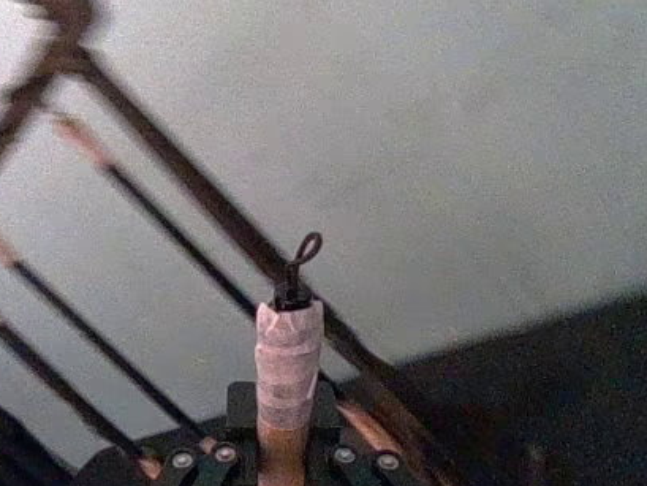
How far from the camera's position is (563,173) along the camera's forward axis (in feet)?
1.295

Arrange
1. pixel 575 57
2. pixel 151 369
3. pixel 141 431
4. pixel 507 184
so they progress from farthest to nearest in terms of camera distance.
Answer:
pixel 141 431 > pixel 151 369 > pixel 507 184 > pixel 575 57

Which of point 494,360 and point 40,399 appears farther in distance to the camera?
point 40,399

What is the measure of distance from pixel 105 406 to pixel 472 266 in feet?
1.963

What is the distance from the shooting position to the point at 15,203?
0.614m

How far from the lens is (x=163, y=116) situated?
46.8 cm

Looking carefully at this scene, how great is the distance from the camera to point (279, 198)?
486mm

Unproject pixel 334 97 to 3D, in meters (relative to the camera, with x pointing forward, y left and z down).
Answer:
(0.410, -0.007, -0.096)

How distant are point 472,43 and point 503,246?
0.490 ft

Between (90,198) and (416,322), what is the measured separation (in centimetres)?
31.5

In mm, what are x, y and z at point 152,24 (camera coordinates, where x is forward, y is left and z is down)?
(416, 119, -153)

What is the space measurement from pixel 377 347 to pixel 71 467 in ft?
2.481

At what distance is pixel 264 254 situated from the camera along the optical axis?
265 millimetres

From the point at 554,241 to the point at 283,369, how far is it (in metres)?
0.337

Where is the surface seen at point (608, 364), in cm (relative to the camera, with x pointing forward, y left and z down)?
(39.8, -16.9, 7.2)

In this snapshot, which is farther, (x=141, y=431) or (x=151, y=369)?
(x=141, y=431)

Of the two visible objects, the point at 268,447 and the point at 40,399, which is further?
the point at 40,399

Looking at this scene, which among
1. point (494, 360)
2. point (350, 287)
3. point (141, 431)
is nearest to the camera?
point (494, 360)

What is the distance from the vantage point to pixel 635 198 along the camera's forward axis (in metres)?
0.391

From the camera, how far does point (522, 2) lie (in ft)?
1.098

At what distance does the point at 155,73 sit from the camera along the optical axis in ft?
1.455

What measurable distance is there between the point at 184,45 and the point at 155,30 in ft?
0.076

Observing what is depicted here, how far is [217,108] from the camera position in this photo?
0.447m
